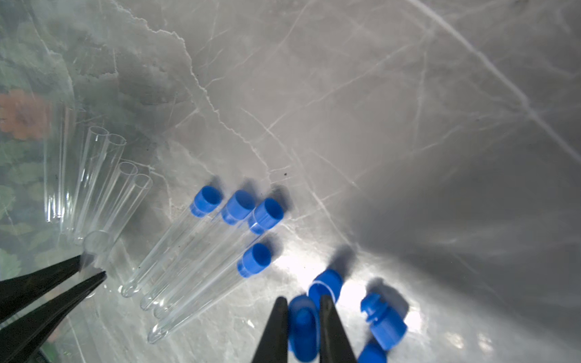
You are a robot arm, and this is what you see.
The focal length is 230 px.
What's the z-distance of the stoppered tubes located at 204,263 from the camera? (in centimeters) It's about 18.2 centimeters away.
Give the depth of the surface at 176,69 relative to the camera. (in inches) The depth is 7.1 inches.
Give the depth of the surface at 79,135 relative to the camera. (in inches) Around 10.6 inches.
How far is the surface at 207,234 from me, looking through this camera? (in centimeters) 17.8 centimeters or so.
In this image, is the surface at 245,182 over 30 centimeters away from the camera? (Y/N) N
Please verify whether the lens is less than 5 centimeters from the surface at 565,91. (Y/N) N
